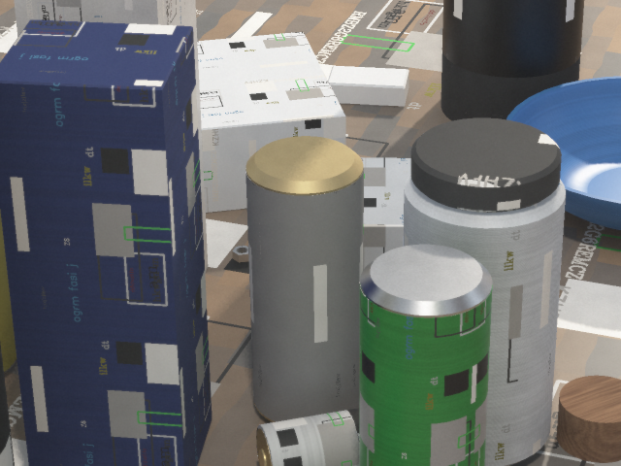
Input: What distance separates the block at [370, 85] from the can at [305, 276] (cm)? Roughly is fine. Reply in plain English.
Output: Roughly 37 cm.
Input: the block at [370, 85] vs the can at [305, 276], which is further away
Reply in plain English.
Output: The block is the more distant one.
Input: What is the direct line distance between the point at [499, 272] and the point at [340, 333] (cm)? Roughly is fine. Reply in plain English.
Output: It comes to 10 cm.
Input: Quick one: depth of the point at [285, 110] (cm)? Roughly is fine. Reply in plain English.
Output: 103 cm, roughly.
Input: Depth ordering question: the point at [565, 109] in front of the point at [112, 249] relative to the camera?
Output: nope
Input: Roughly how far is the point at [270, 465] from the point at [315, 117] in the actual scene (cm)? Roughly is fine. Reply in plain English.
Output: Best guess: 29 cm.
